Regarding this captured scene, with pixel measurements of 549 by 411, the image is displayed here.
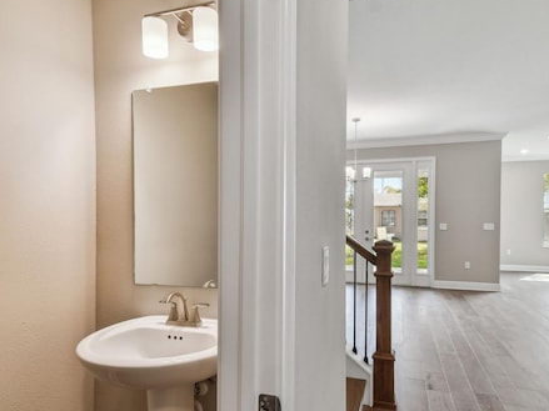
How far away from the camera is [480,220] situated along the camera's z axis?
19.5ft

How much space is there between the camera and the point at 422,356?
10.5ft

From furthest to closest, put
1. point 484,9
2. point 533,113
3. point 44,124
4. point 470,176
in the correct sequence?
point 470,176
point 533,113
point 484,9
point 44,124

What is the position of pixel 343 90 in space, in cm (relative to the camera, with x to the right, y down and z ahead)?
(26, -43, 134)

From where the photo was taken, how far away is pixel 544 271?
25.5 feet

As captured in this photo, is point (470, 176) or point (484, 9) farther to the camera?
point (470, 176)

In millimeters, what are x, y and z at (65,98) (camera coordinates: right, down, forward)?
(-936, -482, 1637)

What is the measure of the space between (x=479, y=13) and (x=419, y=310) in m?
3.62

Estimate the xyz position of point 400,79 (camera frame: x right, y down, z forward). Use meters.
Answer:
(1.24, -1.23, 3.51)

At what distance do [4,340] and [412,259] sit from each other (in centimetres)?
597

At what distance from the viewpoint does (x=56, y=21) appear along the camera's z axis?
1.61 m

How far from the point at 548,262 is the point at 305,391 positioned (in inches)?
364

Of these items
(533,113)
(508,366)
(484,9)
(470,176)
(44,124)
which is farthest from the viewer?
(470,176)

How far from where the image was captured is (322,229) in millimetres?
960

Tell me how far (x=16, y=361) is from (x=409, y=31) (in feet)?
9.71

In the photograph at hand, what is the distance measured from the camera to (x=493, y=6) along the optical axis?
224 centimetres

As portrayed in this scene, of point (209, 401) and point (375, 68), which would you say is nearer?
point (209, 401)

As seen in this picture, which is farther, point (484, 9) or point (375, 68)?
point (375, 68)

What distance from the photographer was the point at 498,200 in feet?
19.1

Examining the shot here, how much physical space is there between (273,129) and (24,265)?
138 centimetres

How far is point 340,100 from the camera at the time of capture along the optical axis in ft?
4.21

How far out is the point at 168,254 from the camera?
165 centimetres

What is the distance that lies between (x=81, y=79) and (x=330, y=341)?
5.27 feet
